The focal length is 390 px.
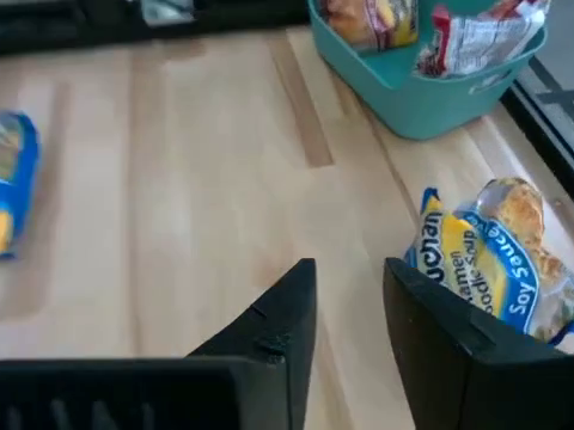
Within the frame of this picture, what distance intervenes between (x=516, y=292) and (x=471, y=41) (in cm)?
16.8

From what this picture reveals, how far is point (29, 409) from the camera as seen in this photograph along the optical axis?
0.04 m

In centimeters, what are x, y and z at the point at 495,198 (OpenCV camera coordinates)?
(13.1, -1.0, 23.3)

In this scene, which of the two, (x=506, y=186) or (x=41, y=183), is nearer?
(x=506, y=186)

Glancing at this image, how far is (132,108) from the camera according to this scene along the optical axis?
1.212 ft

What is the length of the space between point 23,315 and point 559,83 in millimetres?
2031

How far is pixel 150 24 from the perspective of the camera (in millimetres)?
407

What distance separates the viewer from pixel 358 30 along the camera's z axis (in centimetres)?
37.0

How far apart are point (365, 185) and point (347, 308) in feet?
0.34

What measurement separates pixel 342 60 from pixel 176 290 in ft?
0.81

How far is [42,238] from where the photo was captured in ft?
0.98

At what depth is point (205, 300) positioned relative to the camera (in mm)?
269

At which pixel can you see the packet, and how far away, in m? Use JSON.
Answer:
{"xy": [504, 263], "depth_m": 0.211}

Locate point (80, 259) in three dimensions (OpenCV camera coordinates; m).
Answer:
(-0.144, 0.031, 0.288)

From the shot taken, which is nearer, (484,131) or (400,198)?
(400,198)

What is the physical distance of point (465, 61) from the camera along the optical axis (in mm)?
265

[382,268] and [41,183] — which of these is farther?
[41,183]

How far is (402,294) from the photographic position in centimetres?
8.4
